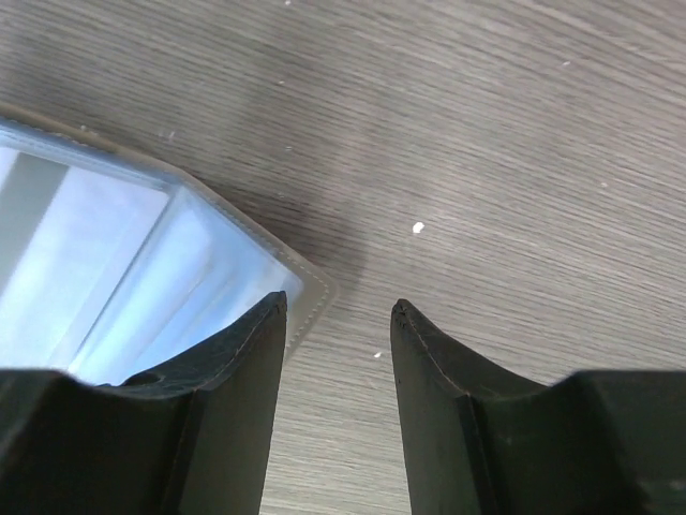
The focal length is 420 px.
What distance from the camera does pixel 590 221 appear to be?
181 mm

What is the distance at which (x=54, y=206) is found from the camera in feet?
0.505

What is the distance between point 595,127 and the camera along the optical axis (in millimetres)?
168

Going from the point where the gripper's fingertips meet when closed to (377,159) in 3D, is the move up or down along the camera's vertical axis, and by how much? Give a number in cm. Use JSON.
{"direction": "up", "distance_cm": 5.6}

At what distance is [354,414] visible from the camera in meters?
0.204

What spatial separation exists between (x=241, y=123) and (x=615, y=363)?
8.21 inches

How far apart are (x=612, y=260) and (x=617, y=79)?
77mm

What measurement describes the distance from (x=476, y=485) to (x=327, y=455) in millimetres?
166

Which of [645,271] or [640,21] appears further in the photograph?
[645,271]

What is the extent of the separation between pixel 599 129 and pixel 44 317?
0.236 meters

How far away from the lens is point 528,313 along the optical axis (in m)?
0.193

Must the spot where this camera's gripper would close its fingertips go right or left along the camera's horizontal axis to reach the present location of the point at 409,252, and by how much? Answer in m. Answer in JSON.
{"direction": "right", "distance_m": 0.030}

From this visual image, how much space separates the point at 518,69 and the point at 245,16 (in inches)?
4.00

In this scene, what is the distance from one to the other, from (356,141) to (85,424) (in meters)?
0.138

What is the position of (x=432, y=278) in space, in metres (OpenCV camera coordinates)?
(0.038, 0.009, 0.183)

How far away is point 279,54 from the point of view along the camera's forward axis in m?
0.149

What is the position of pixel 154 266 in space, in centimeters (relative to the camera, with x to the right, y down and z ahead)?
(-7.4, 0.4, 16.3)

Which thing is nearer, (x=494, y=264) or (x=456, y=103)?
(x=456, y=103)

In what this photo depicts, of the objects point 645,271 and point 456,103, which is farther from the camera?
point 645,271

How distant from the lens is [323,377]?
19.5 cm

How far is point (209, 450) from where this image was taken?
6.7 cm

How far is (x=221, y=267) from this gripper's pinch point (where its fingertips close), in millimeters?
48

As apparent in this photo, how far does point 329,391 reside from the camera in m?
0.198

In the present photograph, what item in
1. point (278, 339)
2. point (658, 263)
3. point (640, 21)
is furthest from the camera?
point (658, 263)

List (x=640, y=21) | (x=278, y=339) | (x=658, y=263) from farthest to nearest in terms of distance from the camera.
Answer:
(x=658, y=263) → (x=640, y=21) → (x=278, y=339)

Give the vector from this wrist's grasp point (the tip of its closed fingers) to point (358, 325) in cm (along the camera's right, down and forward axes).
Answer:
(0.9, 1.3, 3.8)

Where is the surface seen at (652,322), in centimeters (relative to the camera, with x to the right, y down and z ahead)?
(14.9, 3.2, 20.2)
